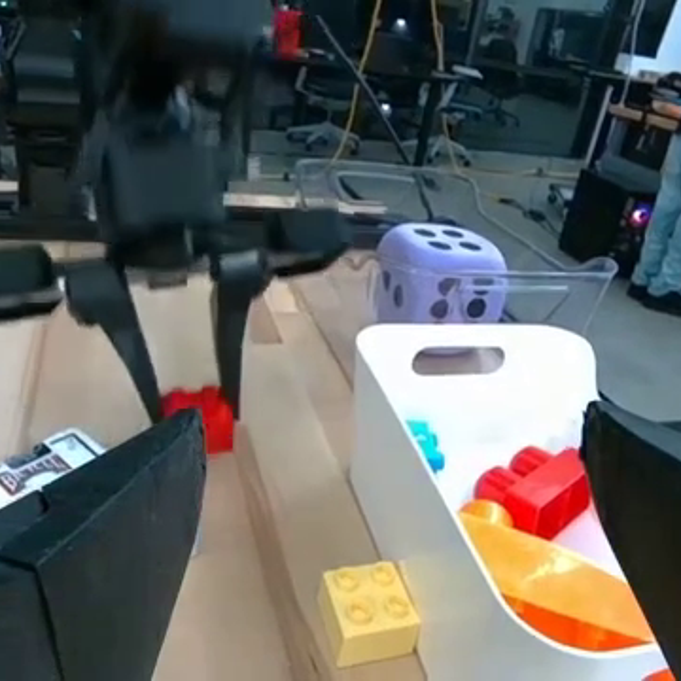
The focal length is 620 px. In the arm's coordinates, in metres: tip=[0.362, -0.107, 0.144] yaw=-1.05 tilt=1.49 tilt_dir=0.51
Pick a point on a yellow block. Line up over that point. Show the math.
Yellow block: at (369, 606)
Where the gripper would land: below the image
Error right in the image: about 0.012 m
Error up in the image: about 0.084 m
Image right, in the arm's axes = (cos(yaw), sin(yaw)) = (cos(-1.05), sin(-1.05)) = (0.498, -0.867)
Image up, in the arm's axes = (-sin(yaw), cos(yaw)) = (0.867, 0.498)
Move = error right * image right + error up * image up = 0.012 * (0.498, -0.867) + 0.084 * (0.867, 0.498) = (0.079, 0.031) m
New position = tip + move = (0.362, -0.107) + (0.079, 0.031) = (0.441, -0.076) m
Length of the move = sqrt(0.079^2 + 0.031^2) = 0.085 m
Lined up before moving (within 0.02 m)? 0.085 >= 0.02, so no
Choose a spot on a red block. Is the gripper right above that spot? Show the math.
Red block: at (528, 487)
Where the gripper would land: below the image
Error right in the image: about 0.089 m
Error up in the image: about 0.149 m
Image right, in the arm's axes = (cos(yaw), sin(yaw)) = (cos(-1.05), sin(-1.05)) = (0.498, -0.867)
Image up, in the arm's axes = (-sin(yaw), cos(yaw)) = (0.867, 0.498)
Move = error right * image right + error up * image up = 0.089 * (0.498, -0.867) + 0.149 * (0.867, 0.498) = (0.174, -0.003) m
New position = tip + move = (0.362, -0.107) + (0.174, -0.003) = (0.536, -0.110) m
Length of the move = sqrt(0.174^2 + (-0.003)^2) = 0.174 m
Lined up (within 0.02 m)? 0.174 >= 0.02, so no
